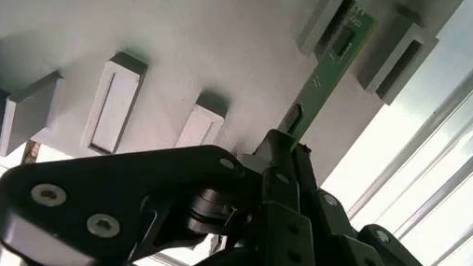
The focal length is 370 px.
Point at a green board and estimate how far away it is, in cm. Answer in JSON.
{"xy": [354, 31], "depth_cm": 15.1}
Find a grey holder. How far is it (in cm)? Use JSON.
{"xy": [23, 115], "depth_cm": 17.7}
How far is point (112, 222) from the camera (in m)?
0.07
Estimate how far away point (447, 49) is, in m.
0.19
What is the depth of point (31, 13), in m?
0.18
